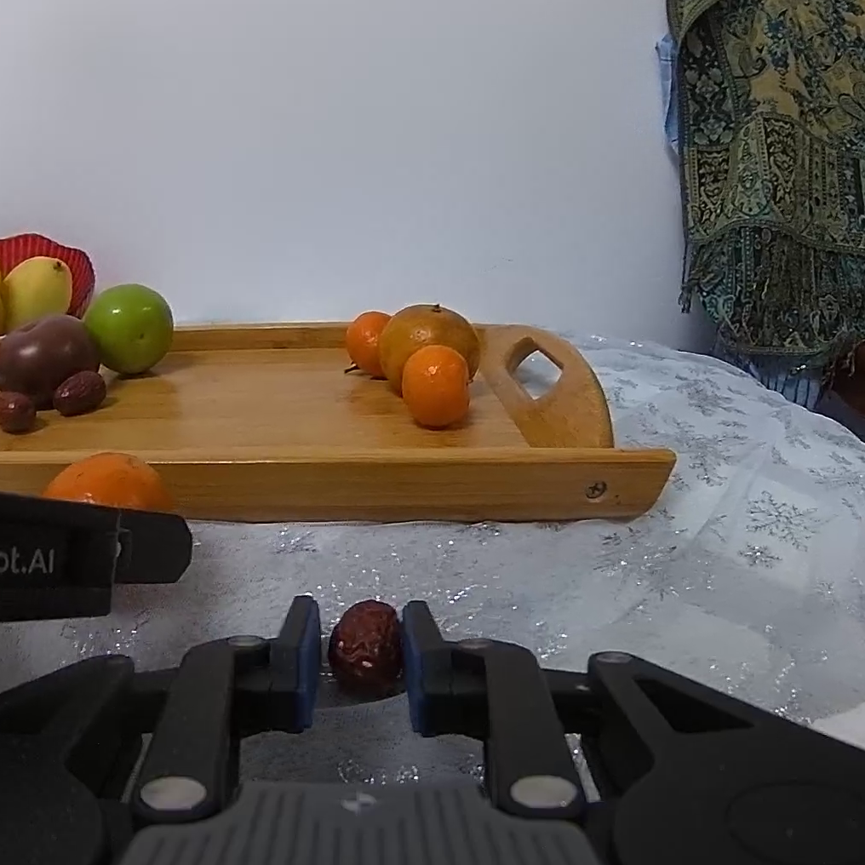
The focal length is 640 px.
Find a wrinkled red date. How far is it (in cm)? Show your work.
Position in the image: (365, 655)
Opposite edges: (365, 600), (365, 697)
Span in pixels = 697 − 600 = 97 px
True span ≈ 2.1 cm
Depth = focal length × true span / span in pixels = 640 × 2.1 / 97 = 13.9 cm
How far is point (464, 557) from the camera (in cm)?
20.5
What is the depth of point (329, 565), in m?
0.201
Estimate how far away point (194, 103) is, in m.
0.644
